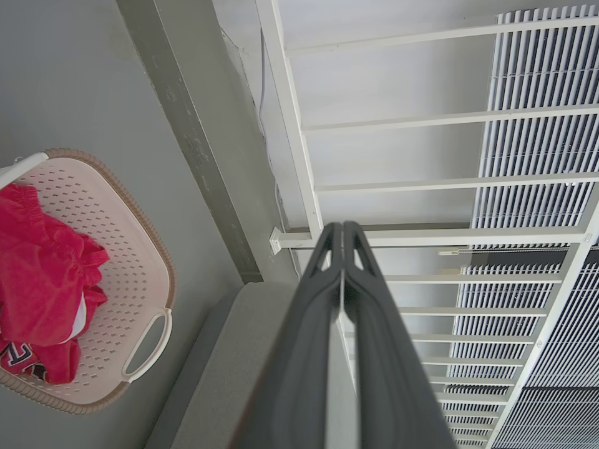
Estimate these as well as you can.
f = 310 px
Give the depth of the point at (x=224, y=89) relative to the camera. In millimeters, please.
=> 797 millimeters.
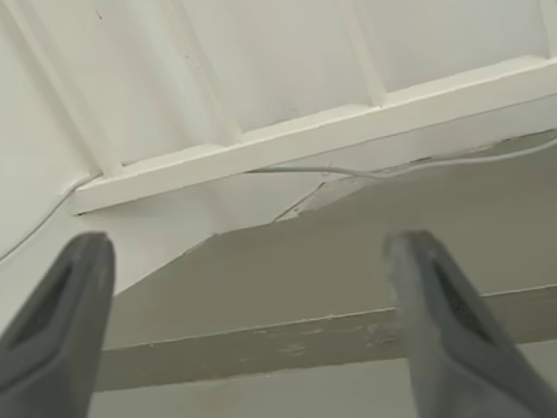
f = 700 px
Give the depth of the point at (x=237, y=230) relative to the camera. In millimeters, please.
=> 1102 millimeters.
